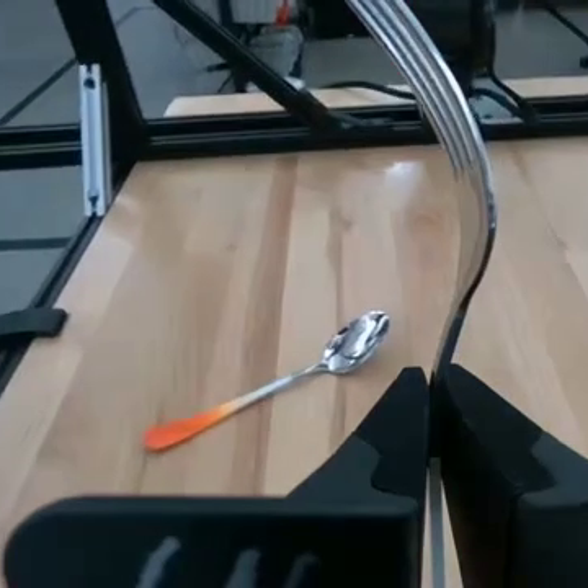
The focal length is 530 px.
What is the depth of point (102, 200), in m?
0.51
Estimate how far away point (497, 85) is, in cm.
57.5
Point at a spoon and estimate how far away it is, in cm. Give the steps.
Pixel: (350, 348)
Edges: (157, 450), (387, 327)
Size in pixels = √((387 − 157)² + (450 − 327)²) = 261 px
Real size ≈ 16.0 cm
Distance = focal length × real size ÷ size in pixels = 530 × 16.0 ÷ 261 = 32.5 cm
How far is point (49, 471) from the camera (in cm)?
30.0
